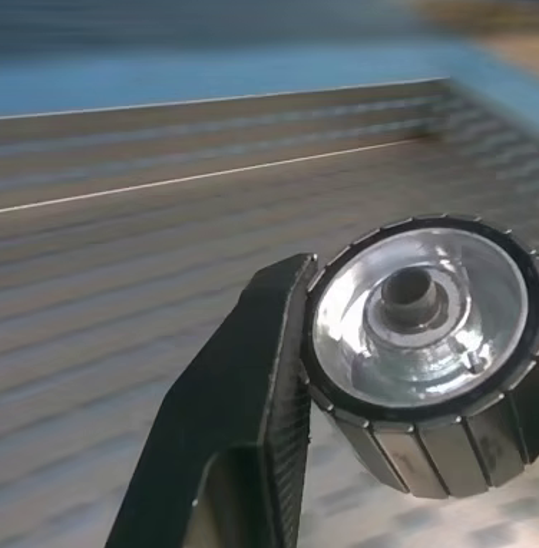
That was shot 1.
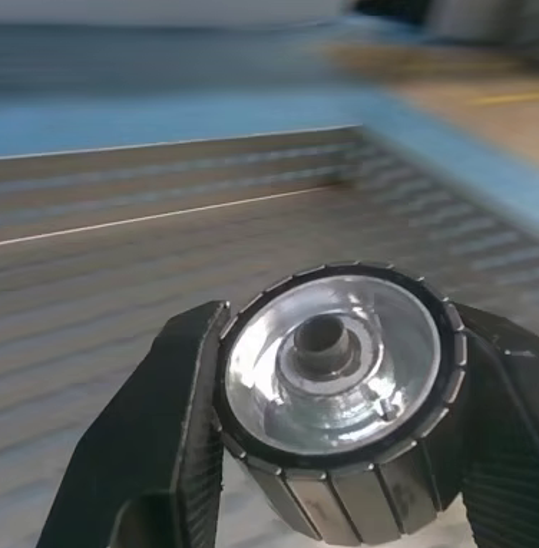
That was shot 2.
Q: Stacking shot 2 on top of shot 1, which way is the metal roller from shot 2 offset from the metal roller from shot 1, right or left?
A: left
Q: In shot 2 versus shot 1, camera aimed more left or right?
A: right
